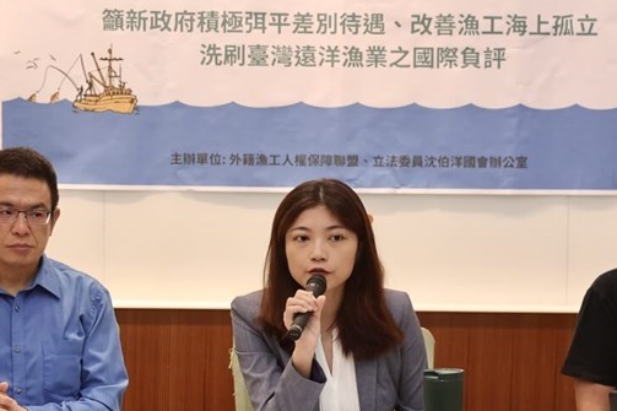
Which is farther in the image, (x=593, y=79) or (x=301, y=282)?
(x=593, y=79)

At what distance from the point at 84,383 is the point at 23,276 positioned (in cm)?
34

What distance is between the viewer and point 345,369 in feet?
9.32

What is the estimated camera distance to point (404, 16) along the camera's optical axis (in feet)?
13.0

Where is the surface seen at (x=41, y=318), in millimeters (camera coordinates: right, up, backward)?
(-730, -308, -2976)

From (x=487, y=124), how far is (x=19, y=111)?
1731 millimetres

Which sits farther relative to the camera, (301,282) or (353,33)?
(353,33)

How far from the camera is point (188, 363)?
4.01 metres

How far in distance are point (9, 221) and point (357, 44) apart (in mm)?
1575

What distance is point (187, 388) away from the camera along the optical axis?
158 inches

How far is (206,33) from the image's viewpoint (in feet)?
13.0

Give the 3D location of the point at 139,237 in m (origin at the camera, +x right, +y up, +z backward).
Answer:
(-0.63, -0.12, -4.05)

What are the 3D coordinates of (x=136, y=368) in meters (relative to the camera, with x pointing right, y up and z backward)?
(-0.63, -0.60, -4.01)

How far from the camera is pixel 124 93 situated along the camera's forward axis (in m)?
4.00

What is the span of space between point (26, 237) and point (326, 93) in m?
1.44

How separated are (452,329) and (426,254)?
0.97 ft

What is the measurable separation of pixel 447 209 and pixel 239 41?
991 mm

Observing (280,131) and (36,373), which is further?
(280,131)

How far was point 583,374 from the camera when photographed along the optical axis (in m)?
2.88

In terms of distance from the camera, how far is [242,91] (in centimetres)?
400

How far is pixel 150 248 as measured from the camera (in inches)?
160
